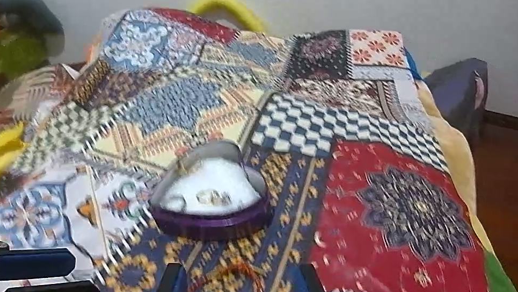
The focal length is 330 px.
Exceeds 20 centimeters in width: the open purple heart-shaped jewelry box? Answer: No.
What's the length of the vector from the open purple heart-shaped jewelry box near column 212, row 221 to the patchwork-patterned bedspread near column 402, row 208? Answer in a sentence. Answer: The direct distance between the open purple heart-shaped jewelry box and the patchwork-patterned bedspread works out to 16.5 centimeters.
